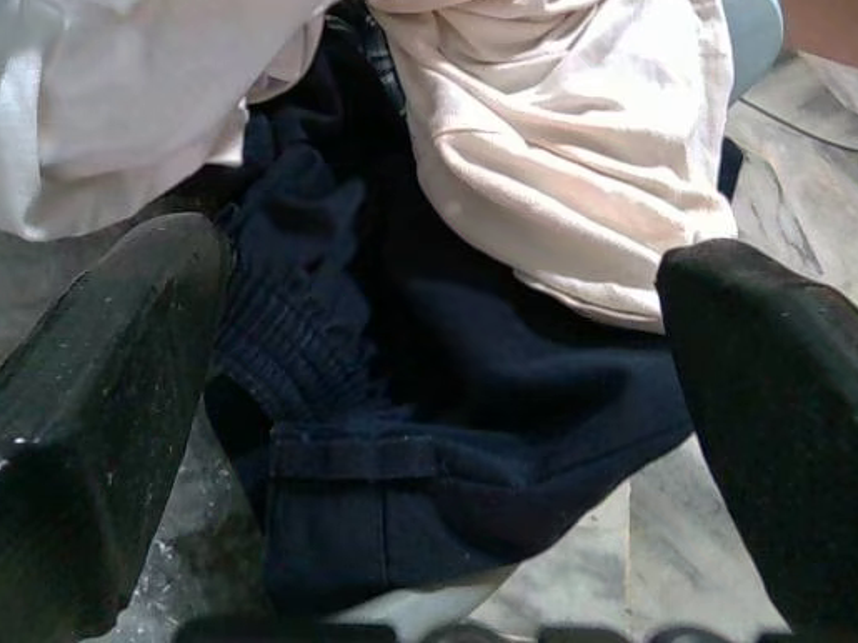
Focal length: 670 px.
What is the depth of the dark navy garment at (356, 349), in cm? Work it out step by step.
Actual span ≈ 14.4 cm
Endpoints: (226, 209), (544, 550)
Span in pixels = sqrt((544 - 226)^2 + (550 - 209)^2) = 466 px
Depth = focal length * actual span / span in pixels = 670 * 14.4 / 466 = 20.7 cm
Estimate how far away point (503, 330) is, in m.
0.201
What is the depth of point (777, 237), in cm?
117.9
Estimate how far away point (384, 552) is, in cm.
17.4
